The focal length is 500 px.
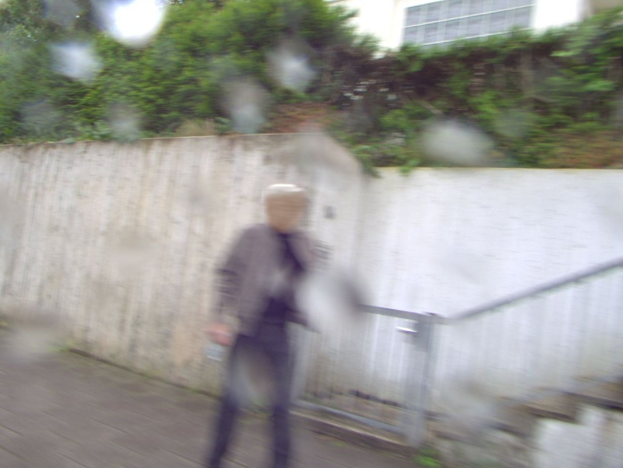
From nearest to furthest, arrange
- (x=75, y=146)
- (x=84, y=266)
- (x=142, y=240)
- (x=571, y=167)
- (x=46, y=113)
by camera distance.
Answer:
(x=571, y=167) → (x=142, y=240) → (x=84, y=266) → (x=75, y=146) → (x=46, y=113)

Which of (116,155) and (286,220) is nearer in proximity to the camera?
(286,220)

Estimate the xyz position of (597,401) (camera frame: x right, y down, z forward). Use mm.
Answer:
(2033, 1149, 3592)

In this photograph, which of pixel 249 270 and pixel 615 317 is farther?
pixel 615 317

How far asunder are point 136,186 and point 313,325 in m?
3.99

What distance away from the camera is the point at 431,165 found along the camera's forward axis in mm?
5947

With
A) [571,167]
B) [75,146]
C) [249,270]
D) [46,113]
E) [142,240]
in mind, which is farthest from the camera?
[46,113]

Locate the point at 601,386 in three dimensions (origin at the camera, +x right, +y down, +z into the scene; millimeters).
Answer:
(2513, 1277, 4382)

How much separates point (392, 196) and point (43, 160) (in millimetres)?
4986

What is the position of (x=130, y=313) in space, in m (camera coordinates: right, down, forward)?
(-2.17, 0.92, 5.82)

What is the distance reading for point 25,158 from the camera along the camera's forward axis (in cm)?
740

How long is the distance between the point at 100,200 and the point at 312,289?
441 cm

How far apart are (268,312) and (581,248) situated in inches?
137

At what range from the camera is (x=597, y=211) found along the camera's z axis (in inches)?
193

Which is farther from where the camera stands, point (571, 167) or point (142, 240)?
point (142, 240)

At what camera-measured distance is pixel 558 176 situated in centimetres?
510

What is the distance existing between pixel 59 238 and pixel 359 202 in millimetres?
4105

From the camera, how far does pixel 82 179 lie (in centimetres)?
661

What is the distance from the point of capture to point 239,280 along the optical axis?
3.00 metres

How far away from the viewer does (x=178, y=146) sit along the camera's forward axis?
5853 mm

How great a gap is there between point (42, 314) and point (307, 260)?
5.20 m

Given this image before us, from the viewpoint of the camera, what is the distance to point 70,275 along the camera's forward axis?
645cm

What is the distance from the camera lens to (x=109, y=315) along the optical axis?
19.7ft
